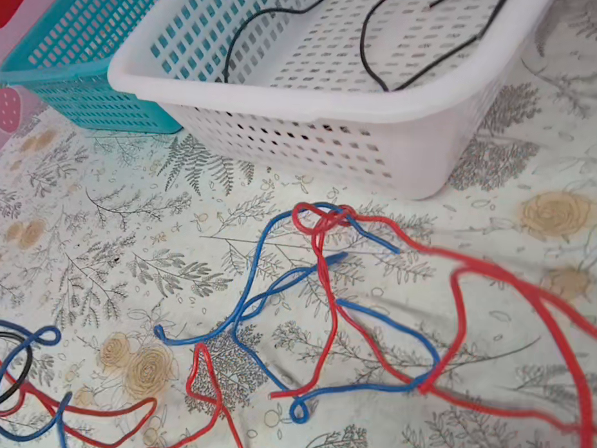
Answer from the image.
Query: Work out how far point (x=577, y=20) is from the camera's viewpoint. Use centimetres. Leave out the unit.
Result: 34.2
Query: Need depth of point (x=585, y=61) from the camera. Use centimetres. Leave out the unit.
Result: 31.9
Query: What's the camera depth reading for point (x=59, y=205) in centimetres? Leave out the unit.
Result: 44.4
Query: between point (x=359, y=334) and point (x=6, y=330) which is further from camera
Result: point (x=6, y=330)
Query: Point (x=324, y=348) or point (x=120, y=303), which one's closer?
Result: point (x=324, y=348)
